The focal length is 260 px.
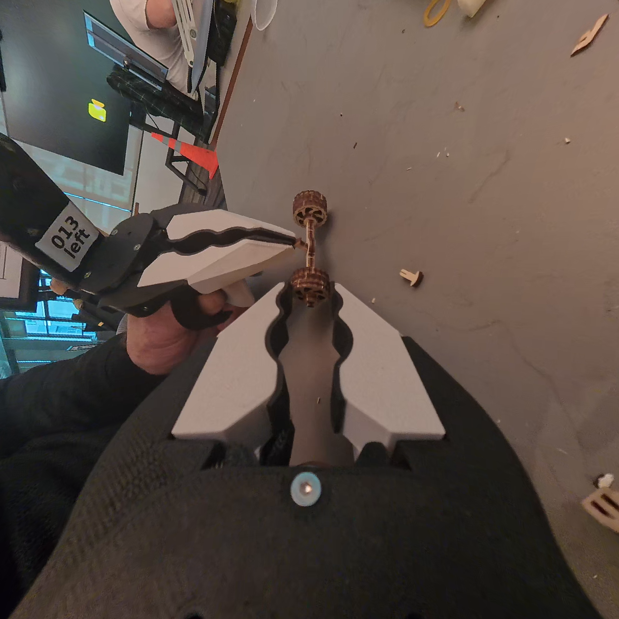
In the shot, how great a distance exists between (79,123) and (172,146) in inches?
34.37

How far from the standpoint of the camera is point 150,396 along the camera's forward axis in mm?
72

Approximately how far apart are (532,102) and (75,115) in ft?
13.160

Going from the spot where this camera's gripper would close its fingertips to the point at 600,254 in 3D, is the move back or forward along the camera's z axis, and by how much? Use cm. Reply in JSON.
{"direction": "back", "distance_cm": 8.1}

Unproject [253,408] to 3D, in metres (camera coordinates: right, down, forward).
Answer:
(-0.015, 0.026, 0.068)

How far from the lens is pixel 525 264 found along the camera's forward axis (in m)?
0.084

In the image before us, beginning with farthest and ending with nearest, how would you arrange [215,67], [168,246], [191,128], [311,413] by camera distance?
[191,128] → [215,67] → [168,246] → [311,413]

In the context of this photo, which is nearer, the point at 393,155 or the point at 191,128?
the point at 393,155

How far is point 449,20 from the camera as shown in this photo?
0.117 metres

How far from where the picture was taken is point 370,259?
138 mm

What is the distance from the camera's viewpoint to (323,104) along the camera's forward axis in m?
0.194

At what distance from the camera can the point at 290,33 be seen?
0.258m

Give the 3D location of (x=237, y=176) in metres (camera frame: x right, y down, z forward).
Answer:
(-0.095, -0.175, 0.342)

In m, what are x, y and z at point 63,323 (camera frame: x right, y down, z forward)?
(-4.037, 0.235, 4.259)

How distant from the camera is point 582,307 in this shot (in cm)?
7.3

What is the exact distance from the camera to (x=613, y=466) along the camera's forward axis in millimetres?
65

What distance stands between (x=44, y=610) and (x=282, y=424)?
0.483 feet

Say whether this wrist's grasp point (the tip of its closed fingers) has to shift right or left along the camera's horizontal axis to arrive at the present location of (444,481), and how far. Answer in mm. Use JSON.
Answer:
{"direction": "right", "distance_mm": 28}

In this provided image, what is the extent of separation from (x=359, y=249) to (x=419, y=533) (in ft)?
0.410

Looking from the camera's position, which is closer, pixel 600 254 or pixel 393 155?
pixel 600 254

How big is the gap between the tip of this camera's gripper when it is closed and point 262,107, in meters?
0.265

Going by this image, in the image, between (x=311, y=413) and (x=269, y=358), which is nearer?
(x=269, y=358)

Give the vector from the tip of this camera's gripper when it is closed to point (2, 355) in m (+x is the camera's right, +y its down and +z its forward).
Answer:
(-4.549, 0.701, 3.698)

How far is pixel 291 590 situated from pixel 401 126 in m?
0.172

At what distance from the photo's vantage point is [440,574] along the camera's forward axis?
0.040 meters

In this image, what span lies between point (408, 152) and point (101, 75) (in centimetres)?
377.9

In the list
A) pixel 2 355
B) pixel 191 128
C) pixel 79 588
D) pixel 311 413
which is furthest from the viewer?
pixel 2 355
